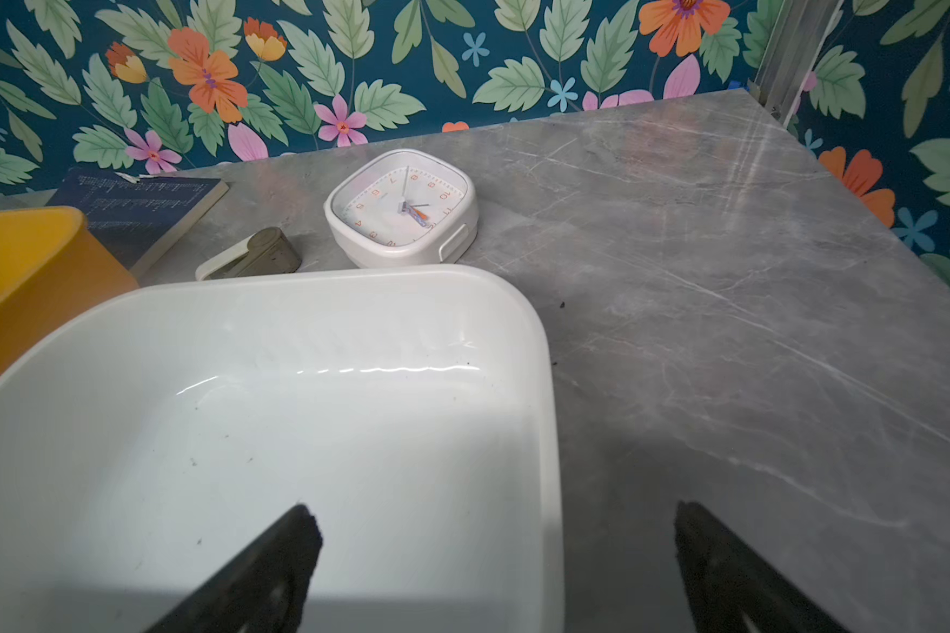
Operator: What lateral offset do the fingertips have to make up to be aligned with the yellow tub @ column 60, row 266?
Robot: Left: 263 millimetres.
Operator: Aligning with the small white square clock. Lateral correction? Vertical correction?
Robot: Left: 59 millimetres and up: 39 millimetres.
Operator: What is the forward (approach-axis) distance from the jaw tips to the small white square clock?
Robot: About 194 millimetres.
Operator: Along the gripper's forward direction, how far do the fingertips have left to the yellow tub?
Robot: About 147 millimetres.
